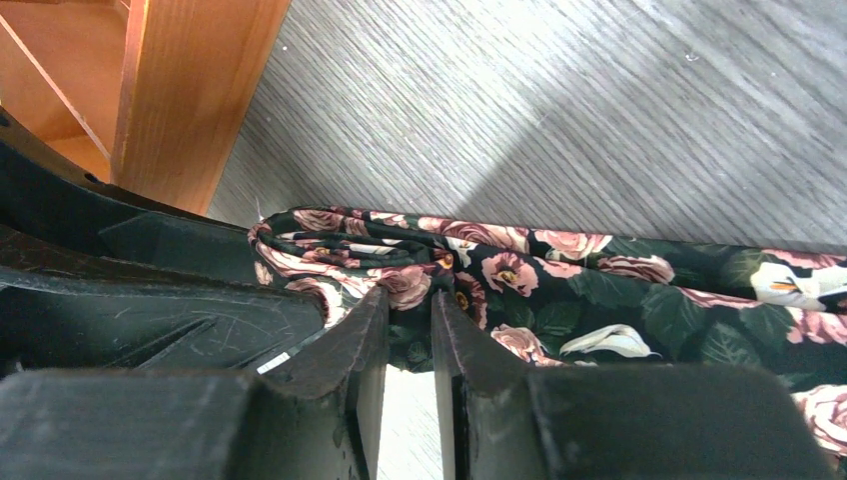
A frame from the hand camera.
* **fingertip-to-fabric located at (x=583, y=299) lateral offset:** 0.048 m right
